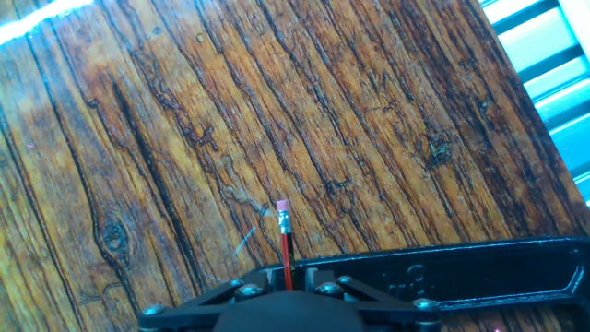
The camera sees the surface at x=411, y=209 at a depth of 301 millimetres.
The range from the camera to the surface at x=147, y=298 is 309 millimetres.
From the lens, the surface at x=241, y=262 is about 306 millimetres away.
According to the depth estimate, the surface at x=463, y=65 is 299 millimetres from the camera.
